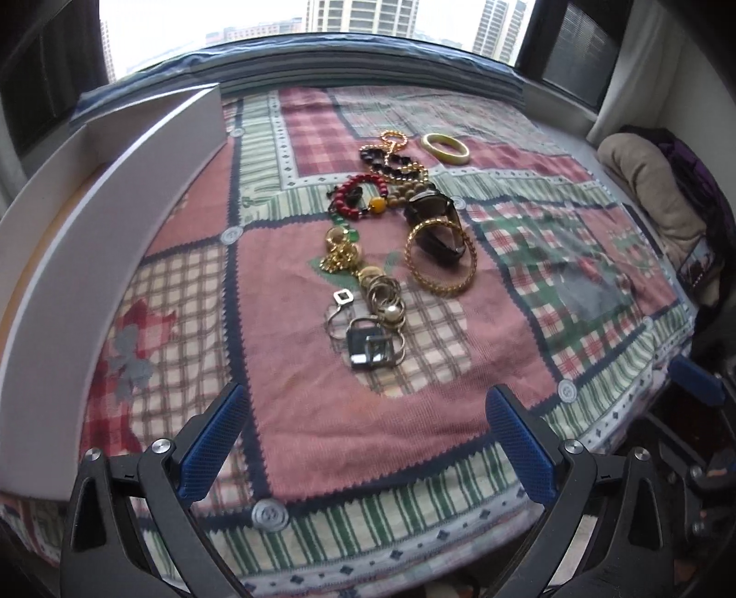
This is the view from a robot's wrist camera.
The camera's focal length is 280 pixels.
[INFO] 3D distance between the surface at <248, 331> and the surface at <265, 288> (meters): 0.038
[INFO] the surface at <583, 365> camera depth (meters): 0.204
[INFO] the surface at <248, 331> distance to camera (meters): 0.190
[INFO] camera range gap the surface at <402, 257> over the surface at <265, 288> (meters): 0.032
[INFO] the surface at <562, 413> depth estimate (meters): 0.178
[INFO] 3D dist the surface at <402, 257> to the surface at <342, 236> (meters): 0.055
